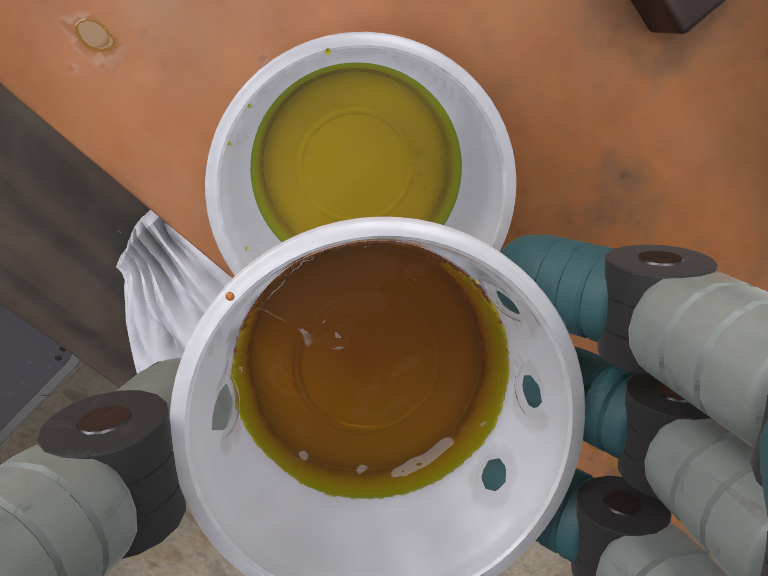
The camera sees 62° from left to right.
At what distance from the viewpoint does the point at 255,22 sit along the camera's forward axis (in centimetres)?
26.7

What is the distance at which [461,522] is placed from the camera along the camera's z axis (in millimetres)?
203

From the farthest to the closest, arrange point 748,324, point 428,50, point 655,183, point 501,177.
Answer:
point 655,183, point 501,177, point 428,50, point 748,324

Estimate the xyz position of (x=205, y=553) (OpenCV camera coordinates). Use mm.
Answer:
(-376, 560, 1334)

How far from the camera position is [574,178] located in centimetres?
30.8

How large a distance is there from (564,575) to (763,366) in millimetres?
1540

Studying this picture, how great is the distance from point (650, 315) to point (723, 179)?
0.706 feet

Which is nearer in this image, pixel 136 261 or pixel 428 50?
pixel 428 50

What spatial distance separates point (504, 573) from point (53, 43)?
57.48 inches

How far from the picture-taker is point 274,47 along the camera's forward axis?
27.2 cm

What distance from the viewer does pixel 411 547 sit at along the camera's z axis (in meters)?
0.20

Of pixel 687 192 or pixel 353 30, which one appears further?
pixel 687 192

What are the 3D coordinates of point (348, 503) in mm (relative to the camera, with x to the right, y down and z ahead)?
(-12, 75, 219)

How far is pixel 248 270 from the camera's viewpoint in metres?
0.15

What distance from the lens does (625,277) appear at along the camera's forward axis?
0.493 ft

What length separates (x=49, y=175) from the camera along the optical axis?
0.57 m

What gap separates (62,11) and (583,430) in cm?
25.5

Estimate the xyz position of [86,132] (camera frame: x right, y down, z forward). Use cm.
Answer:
(-13.1, -6.8, 27.8)

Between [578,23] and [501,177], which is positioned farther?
[578,23]

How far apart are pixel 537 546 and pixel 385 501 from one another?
1.35 metres

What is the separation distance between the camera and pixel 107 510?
14.2 cm

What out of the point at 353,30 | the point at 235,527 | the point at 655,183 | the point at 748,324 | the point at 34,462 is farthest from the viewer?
the point at 655,183

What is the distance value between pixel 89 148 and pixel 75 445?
0.17 metres
